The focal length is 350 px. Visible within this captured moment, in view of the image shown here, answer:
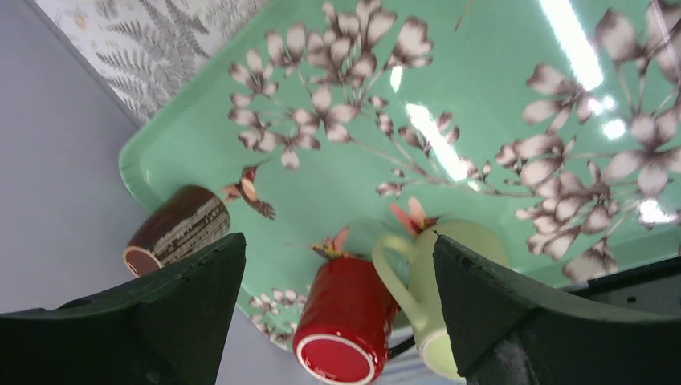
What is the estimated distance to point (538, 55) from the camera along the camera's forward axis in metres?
0.222

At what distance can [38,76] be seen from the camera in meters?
0.326

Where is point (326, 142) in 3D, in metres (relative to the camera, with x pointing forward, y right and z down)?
(0.289, -0.013, -0.045)

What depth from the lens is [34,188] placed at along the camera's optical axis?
0.964ft

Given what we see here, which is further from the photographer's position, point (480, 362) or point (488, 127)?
point (488, 127)

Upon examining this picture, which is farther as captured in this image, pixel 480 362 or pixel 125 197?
pixel 125 197

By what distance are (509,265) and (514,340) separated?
0.249 meters

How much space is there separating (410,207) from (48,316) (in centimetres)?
26.7

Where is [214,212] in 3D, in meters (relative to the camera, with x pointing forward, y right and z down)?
(0.338, -0.126, 0.016)

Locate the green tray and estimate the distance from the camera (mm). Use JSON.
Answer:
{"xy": [483, 104], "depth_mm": 245}

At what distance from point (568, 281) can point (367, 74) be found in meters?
0.233

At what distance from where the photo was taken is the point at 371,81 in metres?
0.256

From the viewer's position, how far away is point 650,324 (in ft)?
0.143

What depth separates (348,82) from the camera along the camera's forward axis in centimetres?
26.1

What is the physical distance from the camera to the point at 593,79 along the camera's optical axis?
0.221m

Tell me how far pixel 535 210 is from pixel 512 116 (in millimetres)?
81

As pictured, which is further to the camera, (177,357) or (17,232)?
(17,232)

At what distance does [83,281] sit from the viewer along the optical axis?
295 millimetres
